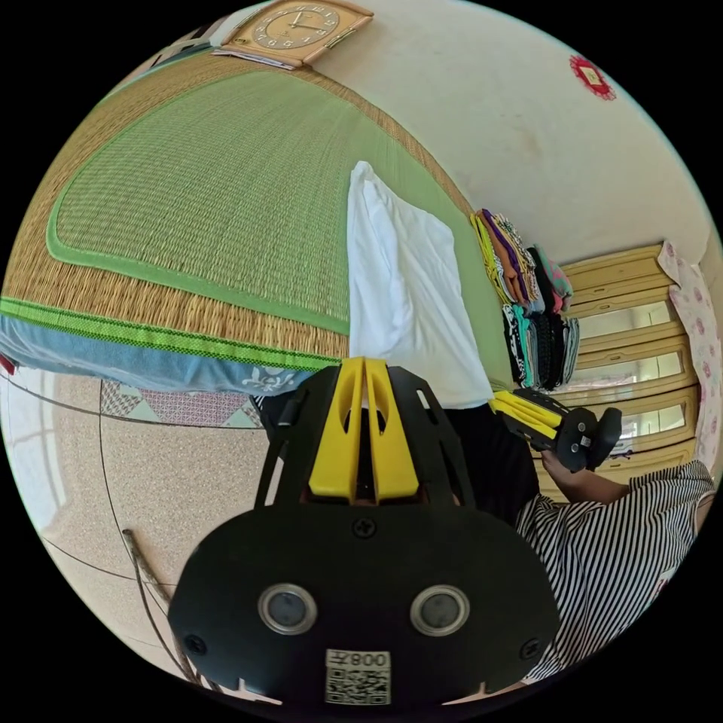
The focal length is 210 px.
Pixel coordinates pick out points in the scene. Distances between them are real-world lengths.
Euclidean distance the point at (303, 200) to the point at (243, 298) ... 19 cm
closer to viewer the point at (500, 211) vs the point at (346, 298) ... the point at (346, 298)
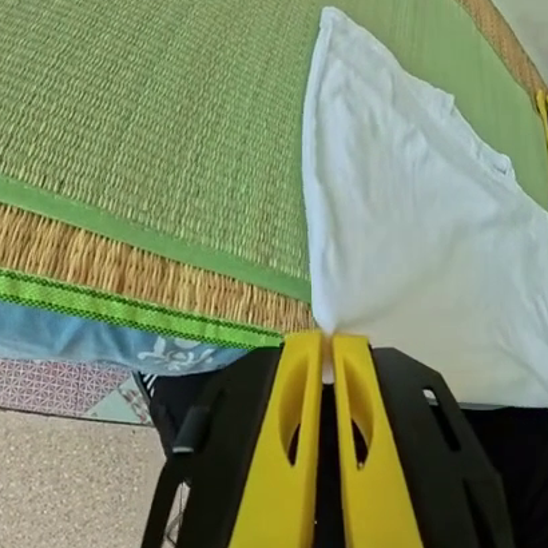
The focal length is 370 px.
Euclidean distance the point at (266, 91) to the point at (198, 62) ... 7 cm
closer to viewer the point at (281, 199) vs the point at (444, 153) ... the point at (281, 199)
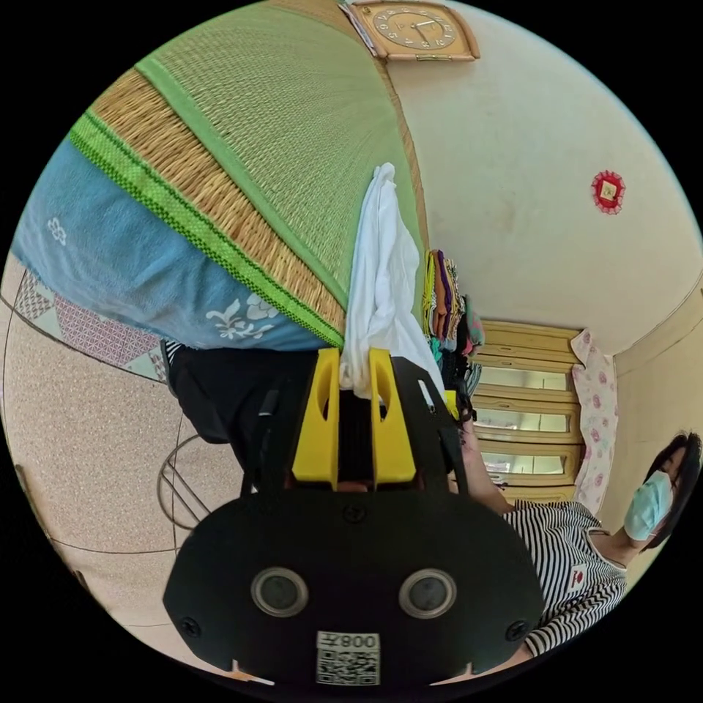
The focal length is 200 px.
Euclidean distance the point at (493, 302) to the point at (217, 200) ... 226 cm
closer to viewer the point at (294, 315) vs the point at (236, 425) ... the point at (294, 315)
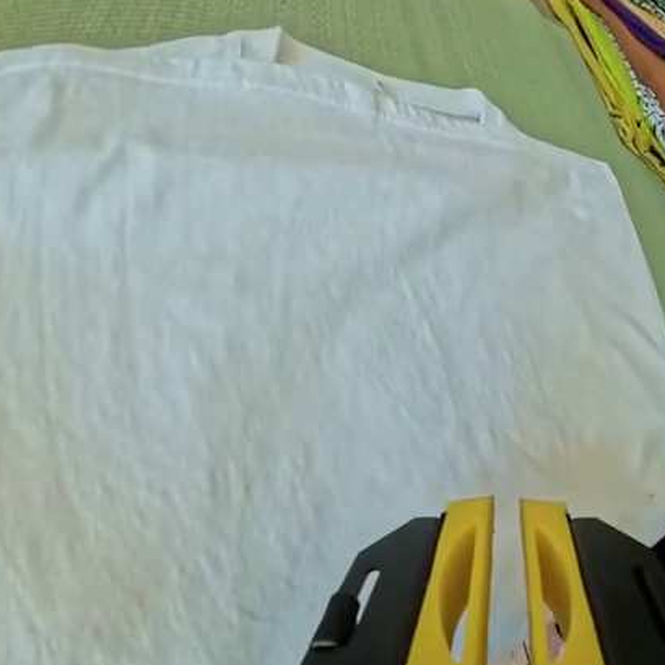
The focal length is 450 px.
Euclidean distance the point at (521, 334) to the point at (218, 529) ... 25 cm
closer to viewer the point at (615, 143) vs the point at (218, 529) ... the point at (218, 529)
